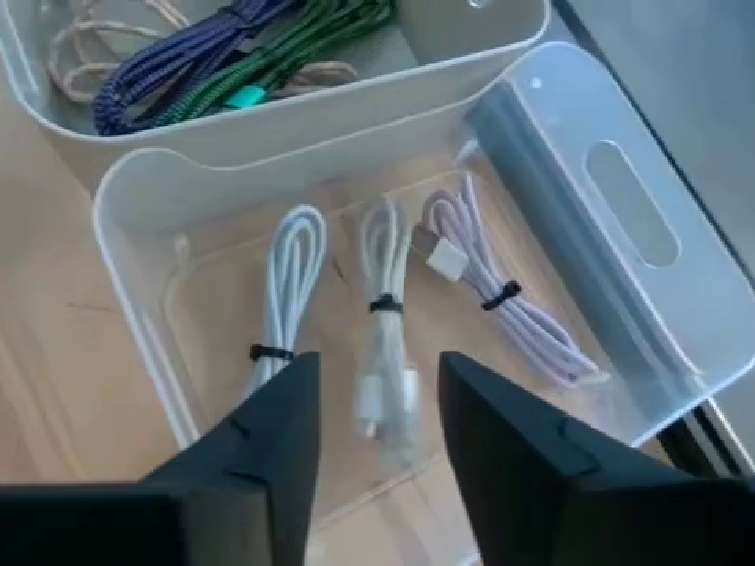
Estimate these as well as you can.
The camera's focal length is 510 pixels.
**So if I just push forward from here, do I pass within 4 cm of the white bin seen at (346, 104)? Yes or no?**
no

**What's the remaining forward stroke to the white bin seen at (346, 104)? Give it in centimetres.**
8.5 cm

